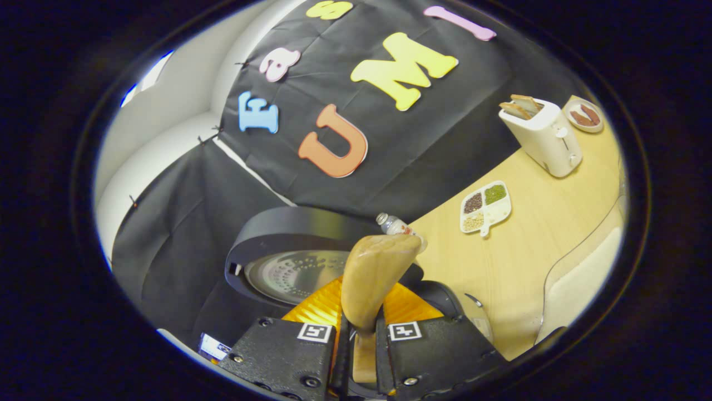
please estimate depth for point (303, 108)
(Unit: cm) About 67.5 cm.
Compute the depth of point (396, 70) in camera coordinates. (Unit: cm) About 47.9 cm.
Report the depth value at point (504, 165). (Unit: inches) About 17.5 in.
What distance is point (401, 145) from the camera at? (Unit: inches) About 25.5 in.
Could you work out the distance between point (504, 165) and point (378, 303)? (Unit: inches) About 25.3 in.
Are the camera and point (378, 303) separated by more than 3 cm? Yes.
